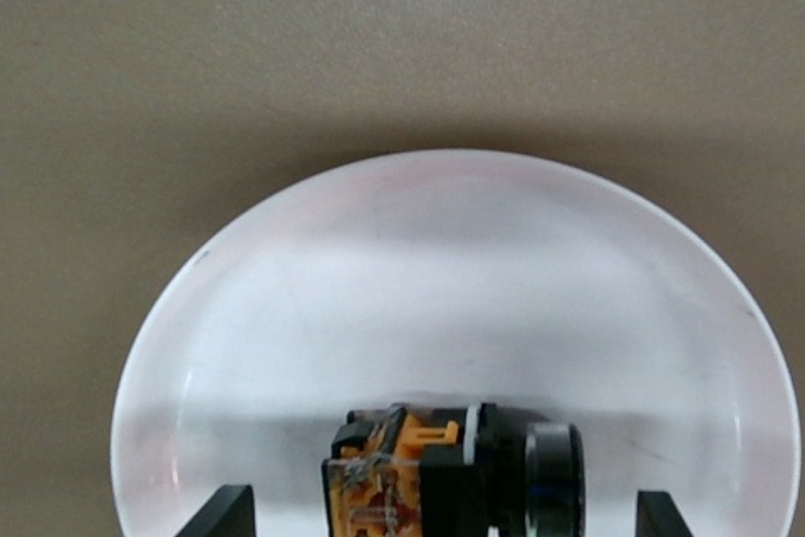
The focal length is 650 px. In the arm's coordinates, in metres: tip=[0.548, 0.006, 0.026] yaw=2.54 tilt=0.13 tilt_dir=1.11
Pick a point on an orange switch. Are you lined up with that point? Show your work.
Orange switch: at (451, 480)
Going straight down, the gripper lands at: (451, 505)
Error right in the image ≈ 0.000 m
Error up in the image ≈ 0.006 m
Image right, in the arm's axes = (cos(yaw), sin(yaw)) = (cos(2.54), sin(2.54)) = (-0.824, 0.566)
Image up, in the arm's axes = (-sin(yaw), cos(yaw)) = (-0.566, -0.824)
Move = error right × image right + error up × image up = 0.000 × (-0.824, 0.566) + 0.006 × (-0.566, -0.824) = (-0.003, -0.005) m
Target = tip + move = (0.548, 0.006) + (-0.003, -0.005) = (0.545, 0.001) m
Length of the move = √((-0.003)² + (-0.005)²) = 0.006 m
Lined up (within 0.02 m)? 0.006 < 0.02, so yes
